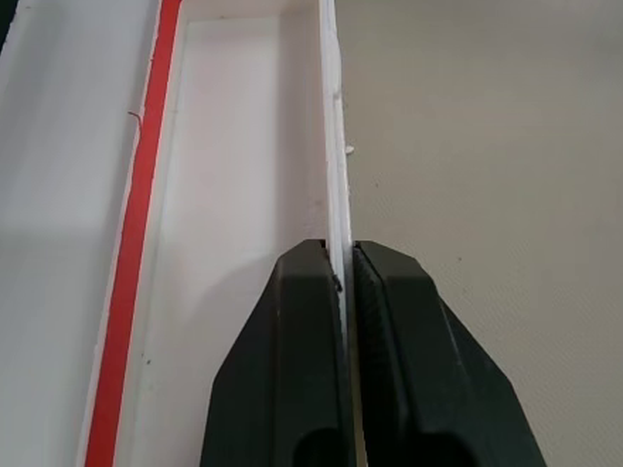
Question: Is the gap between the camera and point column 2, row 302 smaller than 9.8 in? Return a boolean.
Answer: True

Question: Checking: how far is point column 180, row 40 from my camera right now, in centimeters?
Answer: 14.4 cm.

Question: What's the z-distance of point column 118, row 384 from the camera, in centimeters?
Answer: 9.9 cm.

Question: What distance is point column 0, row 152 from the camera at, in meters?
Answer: 0.128 m.

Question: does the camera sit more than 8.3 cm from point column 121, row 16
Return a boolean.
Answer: True

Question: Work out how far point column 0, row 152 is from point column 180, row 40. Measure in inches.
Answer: 2.0 in.

